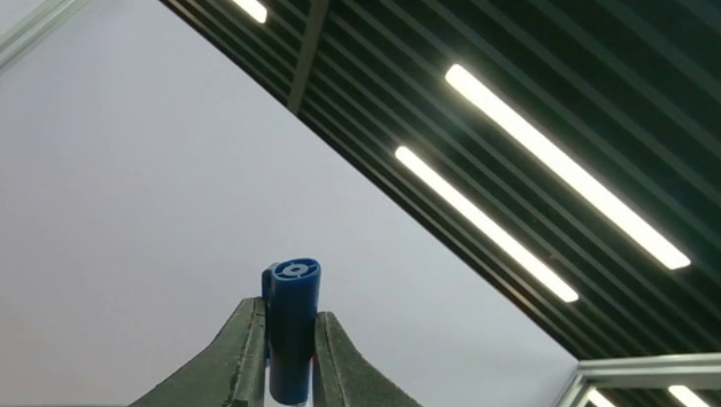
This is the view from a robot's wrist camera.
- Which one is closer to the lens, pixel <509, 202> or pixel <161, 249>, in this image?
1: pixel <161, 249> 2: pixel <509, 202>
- 1: pixel <161, 249>
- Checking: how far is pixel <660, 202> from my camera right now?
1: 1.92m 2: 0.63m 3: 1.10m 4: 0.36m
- 1: 1.92m
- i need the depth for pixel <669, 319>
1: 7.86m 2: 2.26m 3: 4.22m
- 2: 2.26m
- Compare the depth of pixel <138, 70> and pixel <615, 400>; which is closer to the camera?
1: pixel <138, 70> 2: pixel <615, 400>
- 1: pixel <138, 70>
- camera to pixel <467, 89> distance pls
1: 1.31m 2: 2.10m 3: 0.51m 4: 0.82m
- 2: 2.10m
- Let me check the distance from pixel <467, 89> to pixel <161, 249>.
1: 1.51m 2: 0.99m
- 1: 1.51m
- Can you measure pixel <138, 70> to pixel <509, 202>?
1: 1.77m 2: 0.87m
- 1: 1.77m
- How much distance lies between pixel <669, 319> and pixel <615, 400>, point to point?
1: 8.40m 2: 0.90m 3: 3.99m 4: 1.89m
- 2: 0.90m
